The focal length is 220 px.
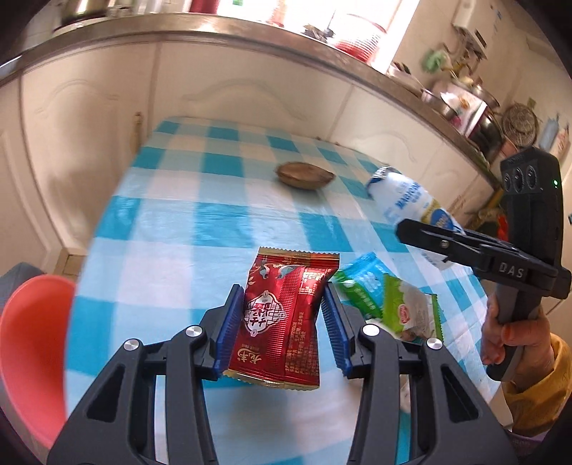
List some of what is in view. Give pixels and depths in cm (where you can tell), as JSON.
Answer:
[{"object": "red snack packet", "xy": [280, 315], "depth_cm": 10.4}, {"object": "red-orange plastic stool", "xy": [33, 350]}, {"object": "blue-and-white checked table", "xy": [186, 228], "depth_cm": 18.4}]

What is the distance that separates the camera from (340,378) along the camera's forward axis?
0.132 m

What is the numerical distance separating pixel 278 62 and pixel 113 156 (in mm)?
411

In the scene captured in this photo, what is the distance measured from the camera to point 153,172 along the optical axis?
0.722 feet

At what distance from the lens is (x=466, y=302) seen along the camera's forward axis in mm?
245

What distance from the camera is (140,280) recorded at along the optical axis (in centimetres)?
13.5

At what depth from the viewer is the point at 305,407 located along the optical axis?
111mm

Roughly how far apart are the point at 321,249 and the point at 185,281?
134mm

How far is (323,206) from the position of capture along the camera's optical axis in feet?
0.916

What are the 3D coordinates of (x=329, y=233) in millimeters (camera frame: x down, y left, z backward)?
(-1, -53, -245)

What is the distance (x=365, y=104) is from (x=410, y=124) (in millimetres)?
166

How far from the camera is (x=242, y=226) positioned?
0.208 m

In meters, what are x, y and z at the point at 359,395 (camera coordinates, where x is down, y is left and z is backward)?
(0.120, -0.057, -0.124)

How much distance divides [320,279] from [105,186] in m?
0.583

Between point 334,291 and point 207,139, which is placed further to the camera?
point 207,139

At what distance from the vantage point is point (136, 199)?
18.5 cm

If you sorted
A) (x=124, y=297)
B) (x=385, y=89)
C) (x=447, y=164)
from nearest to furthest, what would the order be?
(x=124, y=297) → (x=385, y=89) → (x=447, y=164)

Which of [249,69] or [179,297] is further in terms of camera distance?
[249,69]
